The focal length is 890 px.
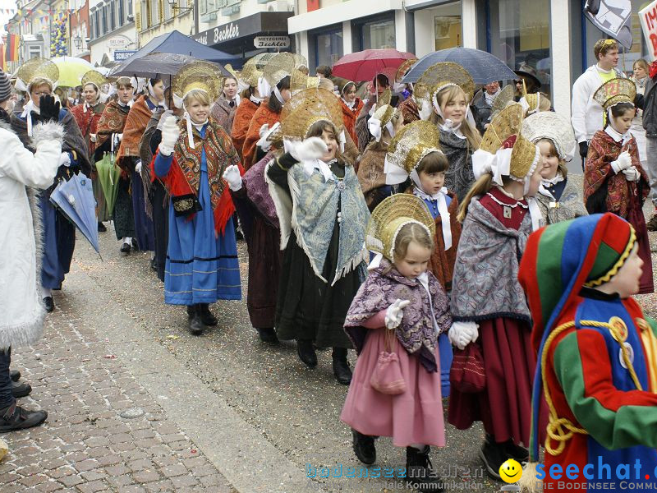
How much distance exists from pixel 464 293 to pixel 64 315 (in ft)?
15.4

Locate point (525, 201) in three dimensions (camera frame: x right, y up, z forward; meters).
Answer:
(0.96, 0.22, 4.36)

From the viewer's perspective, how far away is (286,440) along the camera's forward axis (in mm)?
4811

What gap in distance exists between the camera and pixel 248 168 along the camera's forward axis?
7482 millimetres

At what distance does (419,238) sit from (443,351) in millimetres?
609

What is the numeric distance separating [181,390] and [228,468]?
132 centimetres

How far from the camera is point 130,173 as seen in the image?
33.6 feet

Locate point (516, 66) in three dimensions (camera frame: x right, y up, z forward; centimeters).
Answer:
(349, 334, 1669)

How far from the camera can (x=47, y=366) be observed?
6224 millimetres

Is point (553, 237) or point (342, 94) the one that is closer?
point (553, 237)

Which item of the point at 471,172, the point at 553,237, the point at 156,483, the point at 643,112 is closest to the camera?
the point at 553,237

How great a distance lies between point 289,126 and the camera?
5607mm

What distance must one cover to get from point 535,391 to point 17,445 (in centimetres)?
298

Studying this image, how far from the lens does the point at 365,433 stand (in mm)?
4138

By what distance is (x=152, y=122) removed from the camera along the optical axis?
7.68 metres

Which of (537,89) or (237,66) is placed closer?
(537,89)

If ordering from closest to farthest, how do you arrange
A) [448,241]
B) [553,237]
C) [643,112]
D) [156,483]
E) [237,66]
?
1. [553,237]
2. [156,483]
3. [448,241]
4. [643,112]
5. [237,66]

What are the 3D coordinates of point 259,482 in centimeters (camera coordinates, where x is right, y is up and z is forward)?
(-33, -112, 426)

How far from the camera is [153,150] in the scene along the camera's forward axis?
24.4ft

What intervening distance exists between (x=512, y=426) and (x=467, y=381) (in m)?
0.29

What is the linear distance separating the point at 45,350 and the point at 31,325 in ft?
5.70

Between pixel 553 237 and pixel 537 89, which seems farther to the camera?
pixel 537 89

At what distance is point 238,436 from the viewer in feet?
15.9
